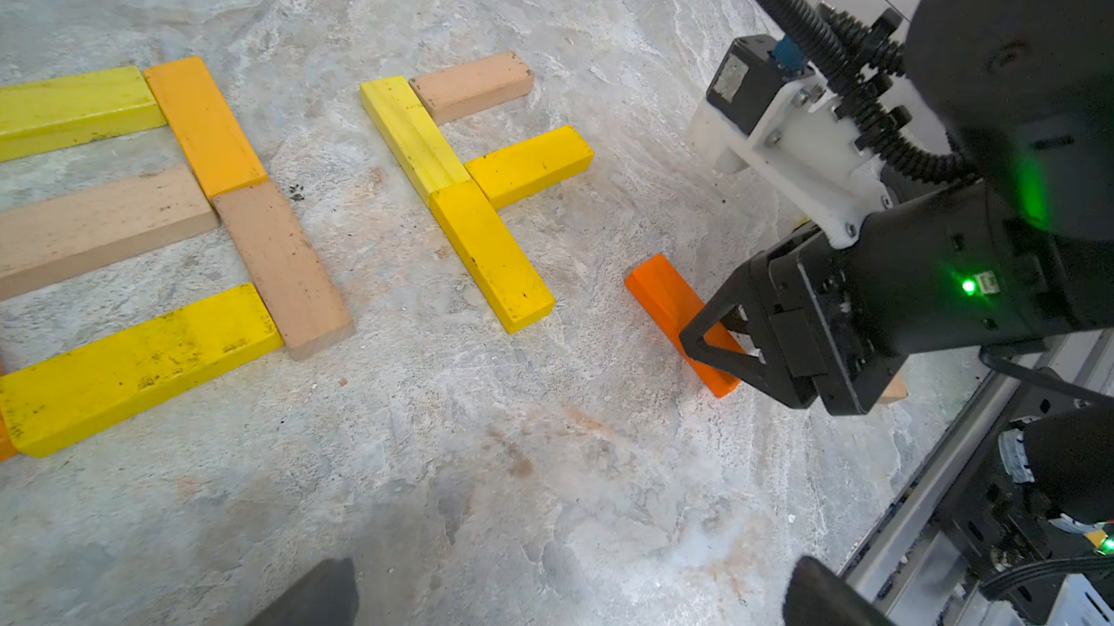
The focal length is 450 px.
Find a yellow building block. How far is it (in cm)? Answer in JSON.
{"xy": [35, 117], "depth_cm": 21.7}
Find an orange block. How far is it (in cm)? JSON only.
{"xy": [666, 297], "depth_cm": 28.1}
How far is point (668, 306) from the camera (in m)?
0.28
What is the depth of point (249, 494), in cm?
18.6
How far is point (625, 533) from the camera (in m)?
0.22
